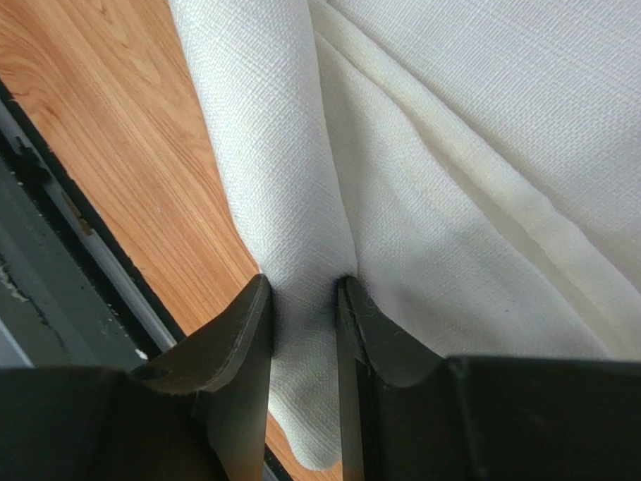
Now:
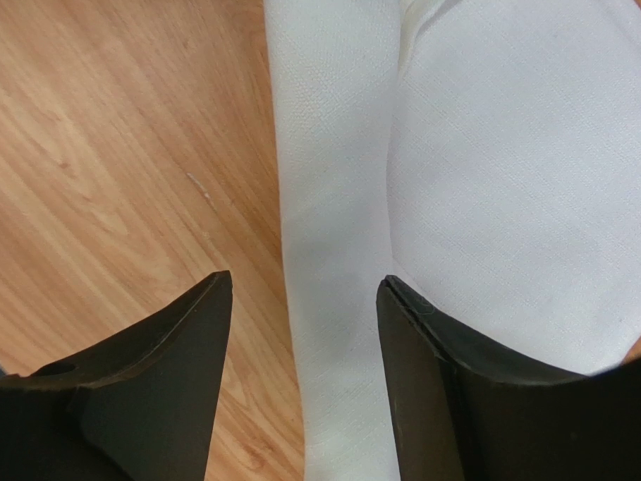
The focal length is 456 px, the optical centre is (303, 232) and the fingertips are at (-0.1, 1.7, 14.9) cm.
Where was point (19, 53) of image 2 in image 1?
out of view
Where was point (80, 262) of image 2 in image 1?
[132, 118]
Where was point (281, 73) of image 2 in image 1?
out of view
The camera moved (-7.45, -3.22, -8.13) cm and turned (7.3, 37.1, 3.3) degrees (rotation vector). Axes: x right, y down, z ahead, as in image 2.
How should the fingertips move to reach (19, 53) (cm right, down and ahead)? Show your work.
Same point in image 1: out of view, so can't triangulate
Depth by eye ≈ 16.6 cm
Right of the camera ≈ -10.5 cm
Down from the camera ≈ -6.6 cm
From the fingertips = (right, down, depth) - fingertips = (-10.5, -6.6, 16.6) - (-0.1, 1.7, 14.9) = (-10.4, -8.3, 1.7) cm
Is that point where the fingertips would close? no
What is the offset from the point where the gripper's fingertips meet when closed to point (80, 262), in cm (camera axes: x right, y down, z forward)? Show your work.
Same point in image 1: (132, 118)
Lens distortion: small
With the camera's turn undone = (132, 118) rotated by (-7.3, -37.1, -3.3) degrees = (-410, 150)
Disparity in x = -410 - 80 = -490 px
Pixels from centre = -410 - 303 = -713 px
Depth = (focal length × move right - pixels from centre × move ahead) / disparity = (456 × (-7.45) - (-713) × (-8.13)) / (-490) = (-3397.2 - 5796.69) / (-490) = -9193.89 / (-490) = 18.8 cm
Right of the camera = (x - centre x) × depth / focal length = (80 - 303) × 18.8 / 456 = -9.2 cm
Down from the camera = (y - centre y) × depth / focal length = (262 - 232) × 18.8 / 456 = 1.2 cm
From the fingertips = (right, down, depth) - fingertips = (-9.2, 1.2, 18.8) - (-0.1, 1.7, 14.9) = (-9.1, -0.5, 3.9) cm
Is that point where the fingertips would close? no
